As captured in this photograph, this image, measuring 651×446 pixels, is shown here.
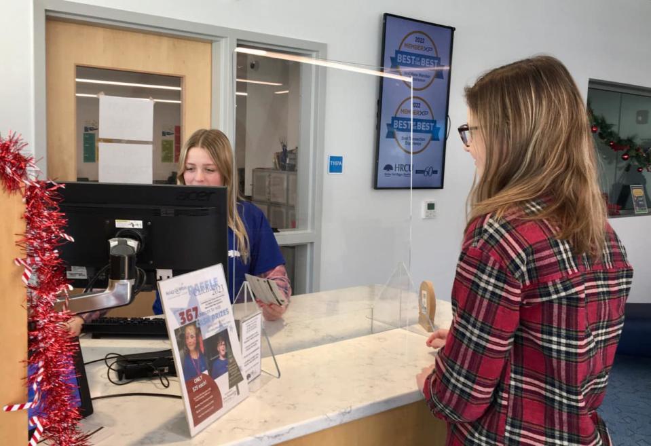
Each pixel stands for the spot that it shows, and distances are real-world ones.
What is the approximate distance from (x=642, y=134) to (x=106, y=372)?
569 centimetres

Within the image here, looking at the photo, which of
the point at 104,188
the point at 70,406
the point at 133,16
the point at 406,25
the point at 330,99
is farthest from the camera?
the point at 406,25

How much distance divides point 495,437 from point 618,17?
5.04m

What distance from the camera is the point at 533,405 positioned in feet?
3.42

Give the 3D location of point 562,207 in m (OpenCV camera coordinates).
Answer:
(0.43, -0.03, 1.05)

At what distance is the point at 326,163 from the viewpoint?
2061 mm

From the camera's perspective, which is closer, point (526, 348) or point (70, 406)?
point (70, 406)

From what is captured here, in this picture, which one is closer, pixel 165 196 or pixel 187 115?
pixel 165 196

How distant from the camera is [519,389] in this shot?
1045 mm

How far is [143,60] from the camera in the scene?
297 centimetres

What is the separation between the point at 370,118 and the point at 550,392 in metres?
2.03

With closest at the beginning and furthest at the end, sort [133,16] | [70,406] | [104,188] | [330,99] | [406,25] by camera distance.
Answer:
[70,406], [104,188], [330,99], [133,16], [406,25]

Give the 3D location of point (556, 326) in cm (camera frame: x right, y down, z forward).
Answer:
(41, 18, 100)

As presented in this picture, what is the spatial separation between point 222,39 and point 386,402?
2.40 metres

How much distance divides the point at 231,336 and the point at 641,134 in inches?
220

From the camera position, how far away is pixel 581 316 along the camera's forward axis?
100 cm

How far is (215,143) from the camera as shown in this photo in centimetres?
197

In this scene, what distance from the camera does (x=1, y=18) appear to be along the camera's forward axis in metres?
2.49

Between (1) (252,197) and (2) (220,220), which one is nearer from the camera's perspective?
(2) (220,220)

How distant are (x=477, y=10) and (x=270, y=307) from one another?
3171 mm

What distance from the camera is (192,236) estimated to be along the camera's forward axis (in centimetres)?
146

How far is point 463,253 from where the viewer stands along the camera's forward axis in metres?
1.06

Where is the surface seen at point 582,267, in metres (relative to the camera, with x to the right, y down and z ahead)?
(0.46, 0.08, 1.03)
